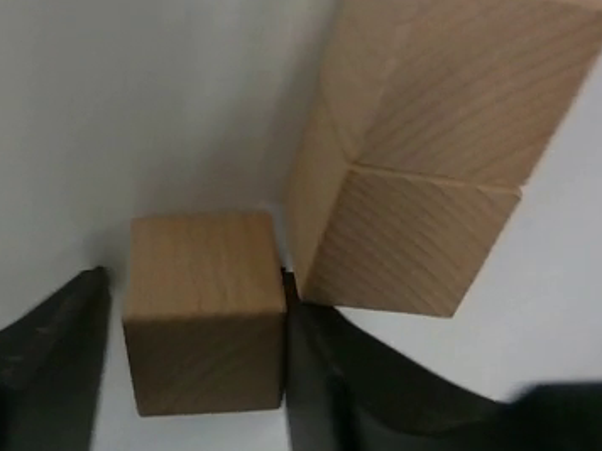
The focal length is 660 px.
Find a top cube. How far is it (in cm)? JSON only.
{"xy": [465, 44], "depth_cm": 9.0}
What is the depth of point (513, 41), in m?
0.09
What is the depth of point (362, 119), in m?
0.10
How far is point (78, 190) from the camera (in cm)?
13.6
